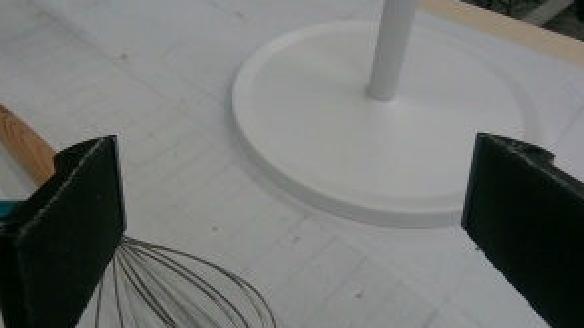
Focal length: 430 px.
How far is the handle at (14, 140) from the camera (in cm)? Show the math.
True size ~ 1.9 cm
Endpoints: (6, 149), (29, 126)
Apparent size = sqrt((29 - 6)**2 + (149 - 126)**2) = 33 px
Distance = focal length * true size / apparent size = 430 * 1.9 / 33 = 24.8 cm
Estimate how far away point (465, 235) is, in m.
0.23
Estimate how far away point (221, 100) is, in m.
0.32
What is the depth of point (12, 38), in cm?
39.1
